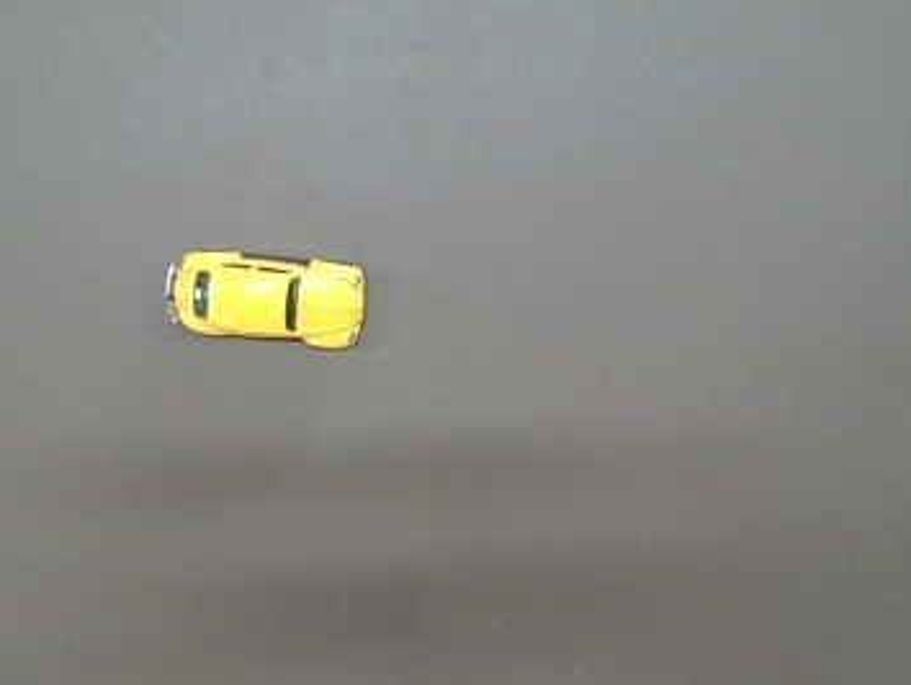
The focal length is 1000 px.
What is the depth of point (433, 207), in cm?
55.8
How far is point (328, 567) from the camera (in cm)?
60.3
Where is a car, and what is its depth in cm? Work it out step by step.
Position in the image: (268, 294)
Edges: (165, 292), (365, 308)
Apparent span = √((365 − 165)² + (308 − 292)²) = 201 px
True span ≈ 11.0 cm
Distance from the camera = focal length × true span / apparent span = 1000 × 11.0 / 201 = 54.7 cm
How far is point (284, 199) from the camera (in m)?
0.559
